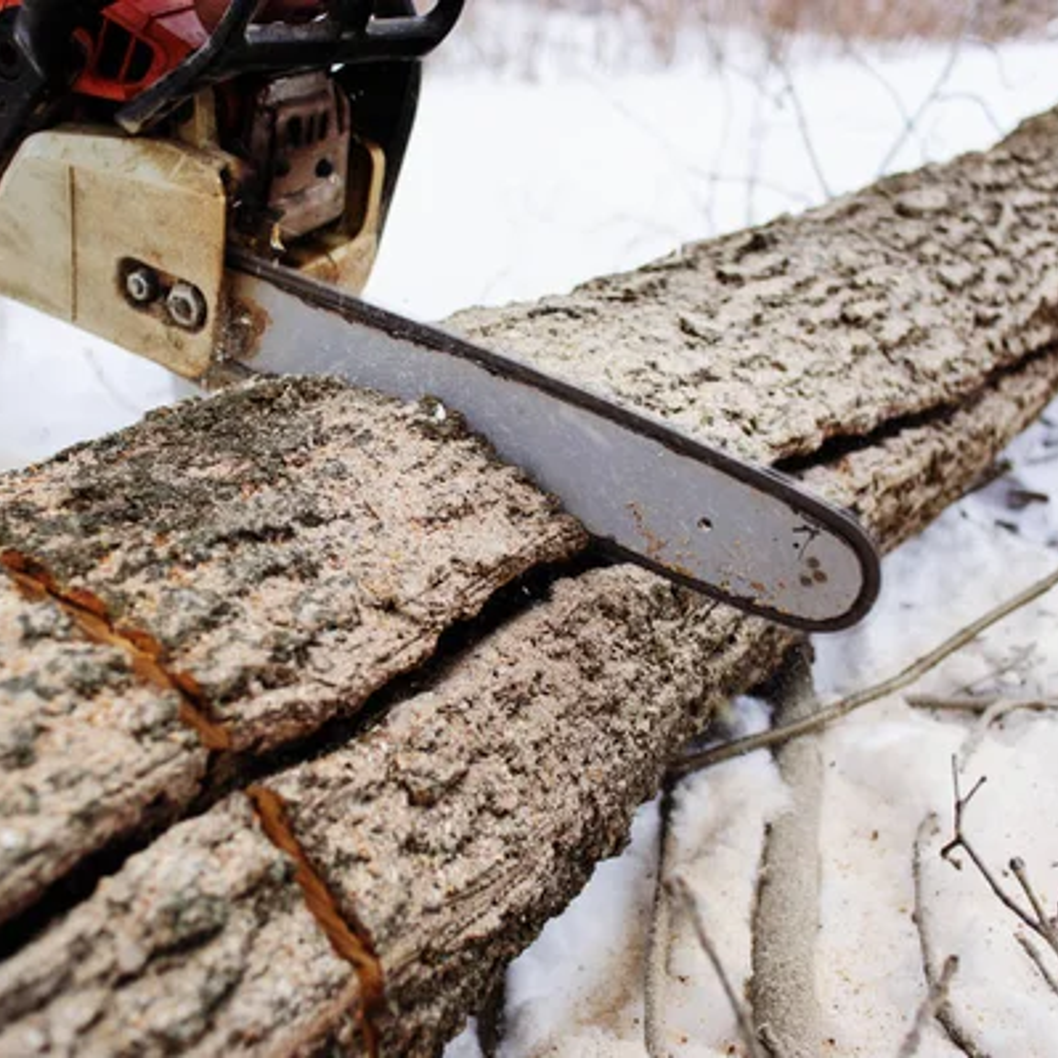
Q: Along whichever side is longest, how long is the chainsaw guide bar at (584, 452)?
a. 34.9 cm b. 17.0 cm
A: a. 34.9 cm
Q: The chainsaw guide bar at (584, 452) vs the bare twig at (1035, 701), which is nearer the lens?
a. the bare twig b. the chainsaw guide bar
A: b. the chainsaw guide bar
